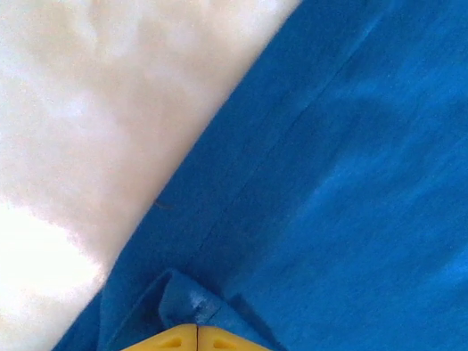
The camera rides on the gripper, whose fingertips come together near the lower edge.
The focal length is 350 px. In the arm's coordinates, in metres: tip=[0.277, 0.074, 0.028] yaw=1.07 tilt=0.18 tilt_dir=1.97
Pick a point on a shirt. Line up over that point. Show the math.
Shirt: pixel (343, 178)
Going straight down, the gripper lands at: (194, 328)
Gap right in the image: about 0.040 m
Gap up in the image: about 0.042 m
Image right, in the arm's axes = (cos(yaw), sin(yaw)) = (cos(1.07), sin(1.07)) = (0.480, 0.877)
Image up, in the arm's axes = (-sin(yaw), cos(yaw)) = (-0.877, 0.480)
Move = gap right * image right + gap up * image up = 0.040 * (0.480, 0.877) + 0.042 * (-0.877, 0.480) = (-0.018, 0.055) m
Target = tip + move = (0.277, 0.074) + (-0.018, 0.055) = (0.259, 0.129) m
Distance to move = sqrt((-0.018)^2 + 0.055^2) = 0.058 m
Lined up before the move (within 0.02 m)? 0.058 >= 0.02, so no
